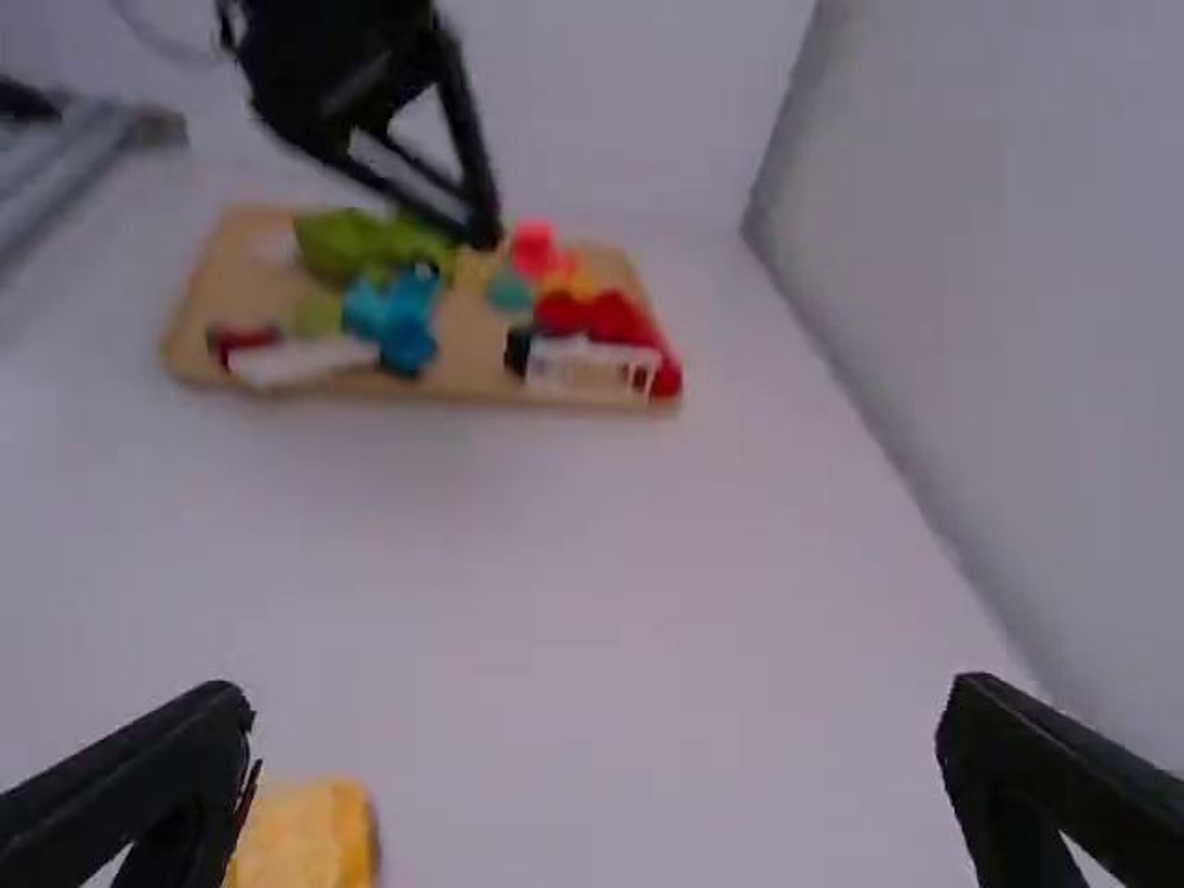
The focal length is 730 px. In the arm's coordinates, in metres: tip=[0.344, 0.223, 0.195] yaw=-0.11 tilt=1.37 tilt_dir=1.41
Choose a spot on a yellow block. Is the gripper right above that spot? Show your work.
Yellow block: pixel (306, 837)
Where the gripper would land: below the image
Gap right in the image ~ -0.062 m
Gap up in the image ~ 0.065 m
Image right, in the arm's axes = (cos(yaw), sin(yaw)) = (cos(-0.11), sin(-0.11)) = (0.994, -0.110)
Image up, in the arm's axes = (-sin(yaw), cos(yaw)) = (0.110, 0.994)
Move = gap right * image right + gap up * image up = -0.062 * (0.994, -0.110) + 0.065 * (0.110, 0.994) = (-0.054, 0.071) m
Goal = tip + move = (0.344, 0.223) + (-0.054, 0.071) = (0.290, 0.294) m
Distance to move = sqrt((-0.054)**2 + 0.071**2) = 0.089 m
Lined up (within 0.02 m)? 0.089 >= 0.02, so no
